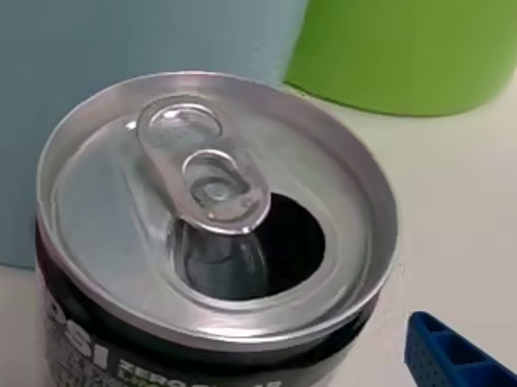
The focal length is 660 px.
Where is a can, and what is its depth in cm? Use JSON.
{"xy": [194, 276], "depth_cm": 8.7}
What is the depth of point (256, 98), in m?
0.114
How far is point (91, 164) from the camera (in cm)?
9.8
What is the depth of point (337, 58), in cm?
27.2
